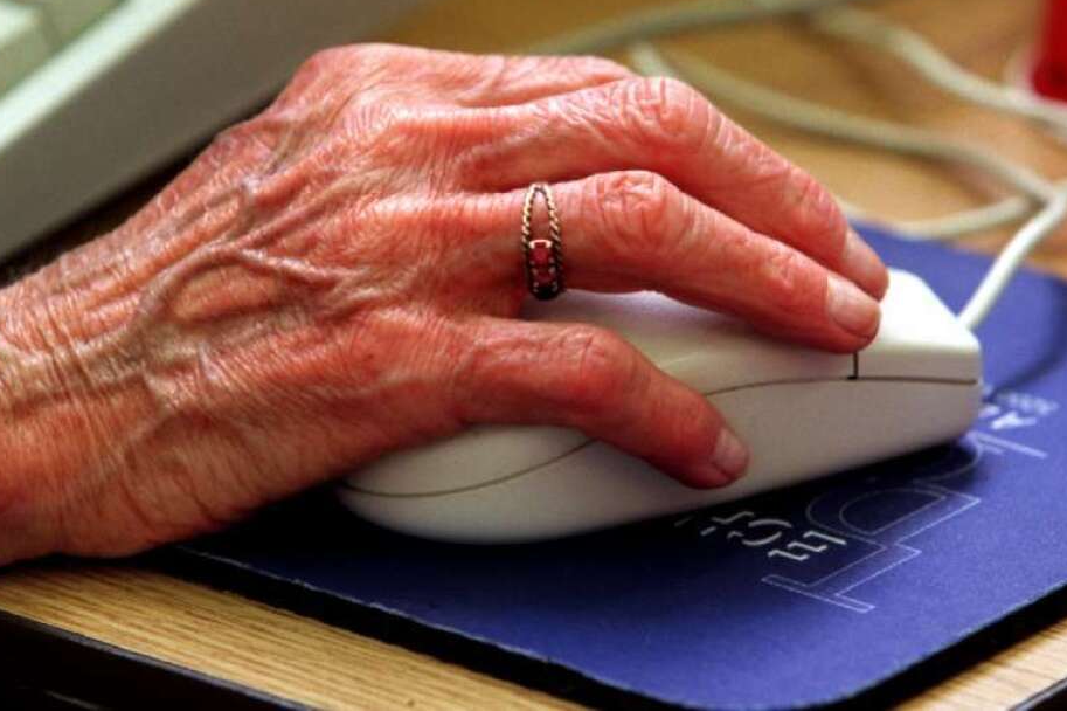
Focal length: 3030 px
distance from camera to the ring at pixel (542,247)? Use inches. roughly 18.7 inches
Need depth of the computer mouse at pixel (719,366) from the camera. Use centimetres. roughly 47.9 centimetres
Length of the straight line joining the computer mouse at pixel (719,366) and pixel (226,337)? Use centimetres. roughly 7.9 centimetres
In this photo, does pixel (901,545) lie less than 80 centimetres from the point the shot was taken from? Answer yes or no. yes
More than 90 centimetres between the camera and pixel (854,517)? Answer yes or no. no
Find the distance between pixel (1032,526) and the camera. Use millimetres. roughly 479 millimetres
